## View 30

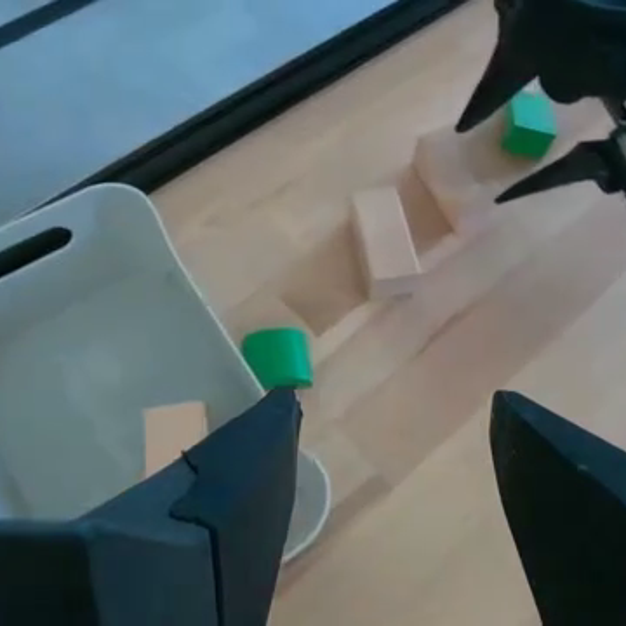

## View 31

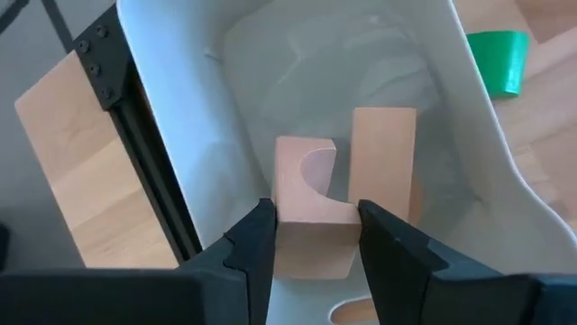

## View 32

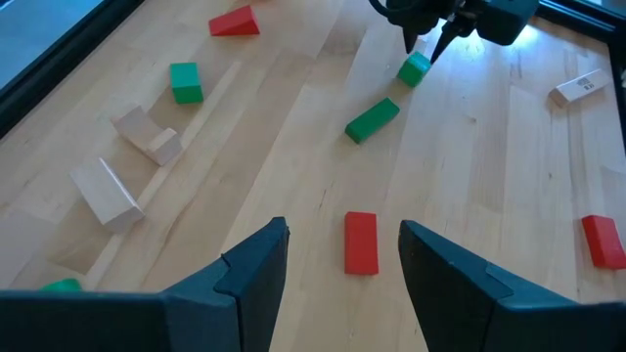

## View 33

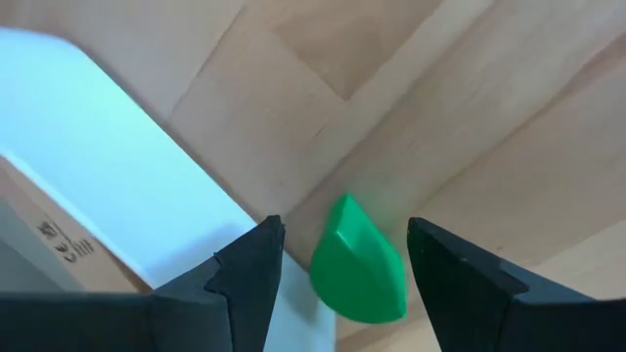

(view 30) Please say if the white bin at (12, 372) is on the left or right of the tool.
left

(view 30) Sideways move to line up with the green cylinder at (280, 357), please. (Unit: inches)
1.9 to the left

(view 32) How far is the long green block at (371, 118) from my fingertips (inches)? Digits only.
11.9

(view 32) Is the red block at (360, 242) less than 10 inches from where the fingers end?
yes

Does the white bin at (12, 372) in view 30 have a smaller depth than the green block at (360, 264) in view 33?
no

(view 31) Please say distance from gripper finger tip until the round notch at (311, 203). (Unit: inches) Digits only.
0.2

